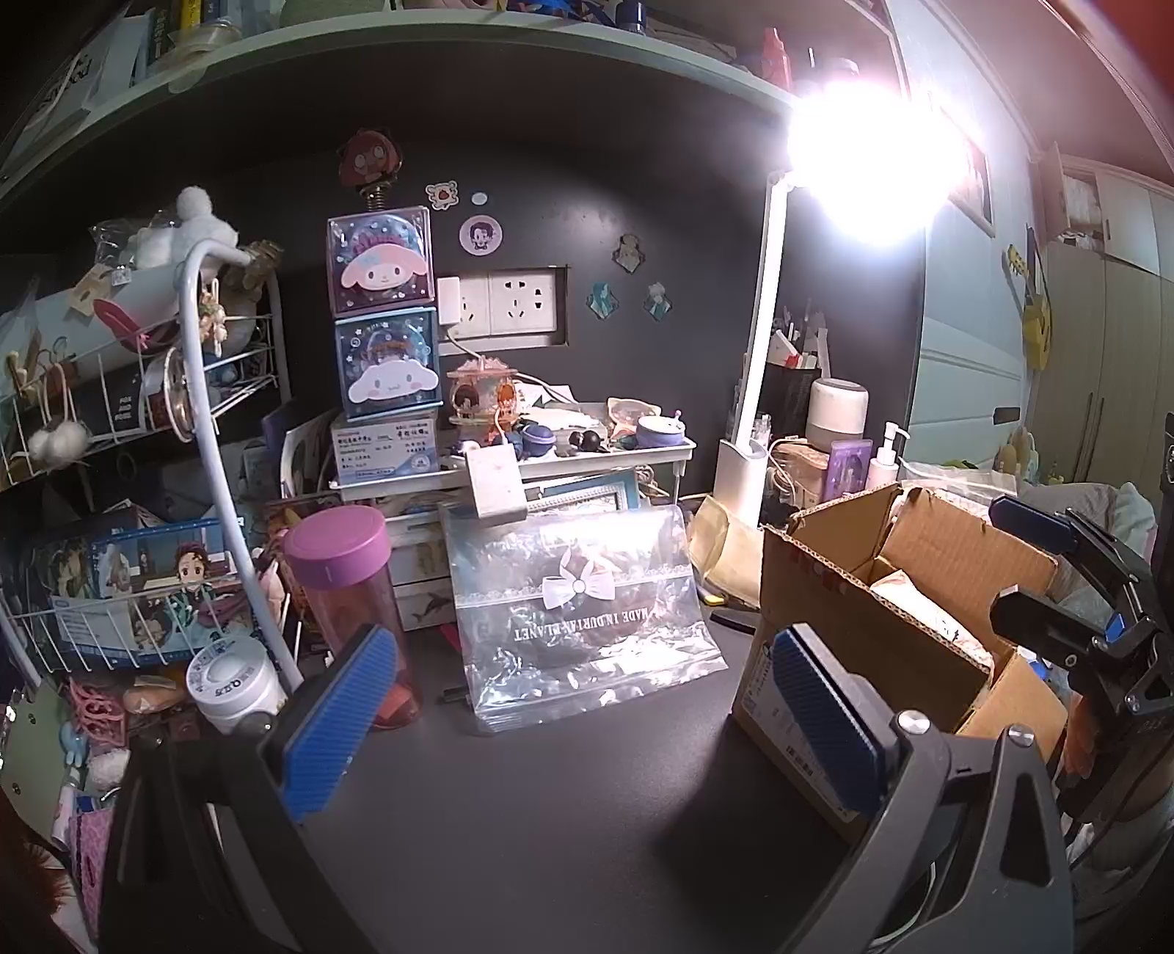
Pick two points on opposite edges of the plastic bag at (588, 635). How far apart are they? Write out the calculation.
Real span ≈ 16.9 cm
Edges: (565, 513), (602, 706)
Span in the image = √((602 - 565)² + (706 - 513)²) = 197 px
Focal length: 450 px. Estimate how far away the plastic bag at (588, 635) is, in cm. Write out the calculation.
Distance = focal length × real span / span in the image = 450 × 16.9 / 197 = 38.6 cm
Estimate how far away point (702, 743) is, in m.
0.30
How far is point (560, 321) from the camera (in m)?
0.54
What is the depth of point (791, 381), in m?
0.60
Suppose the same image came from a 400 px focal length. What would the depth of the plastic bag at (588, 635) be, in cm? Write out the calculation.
Distance = focal length × real span / span in the image = 400 × 16.9 / 197 = 34.3 cm
